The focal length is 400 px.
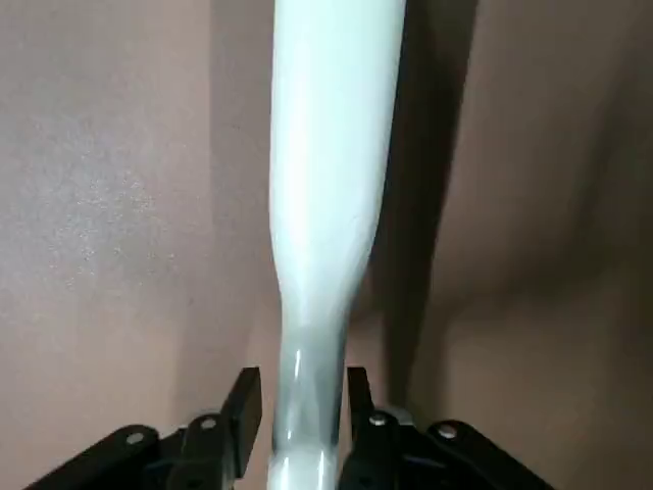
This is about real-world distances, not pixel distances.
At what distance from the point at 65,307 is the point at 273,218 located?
135 millimetres

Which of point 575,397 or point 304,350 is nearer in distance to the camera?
point 304,350

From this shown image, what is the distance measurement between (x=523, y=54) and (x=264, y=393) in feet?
0.661

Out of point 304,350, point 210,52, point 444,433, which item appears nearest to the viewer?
point 444,433

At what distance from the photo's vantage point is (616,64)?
0.546 ft

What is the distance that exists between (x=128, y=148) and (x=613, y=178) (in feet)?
0.724

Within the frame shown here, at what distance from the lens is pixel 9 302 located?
0.652 ft

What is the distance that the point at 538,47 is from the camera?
165 millimetres

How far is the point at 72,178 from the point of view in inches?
7.21

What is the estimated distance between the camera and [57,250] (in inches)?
7.55

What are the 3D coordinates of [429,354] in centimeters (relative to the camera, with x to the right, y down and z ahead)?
(5.1, 5.5, 20.0)

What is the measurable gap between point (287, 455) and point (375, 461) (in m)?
0.063

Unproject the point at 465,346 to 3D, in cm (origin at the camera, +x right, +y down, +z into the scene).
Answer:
(7.0, 5.0, 19.9)

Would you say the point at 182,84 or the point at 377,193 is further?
the point at 182,84

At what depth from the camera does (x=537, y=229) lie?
0.184m

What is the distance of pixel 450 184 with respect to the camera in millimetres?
180

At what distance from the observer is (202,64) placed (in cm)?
17.0
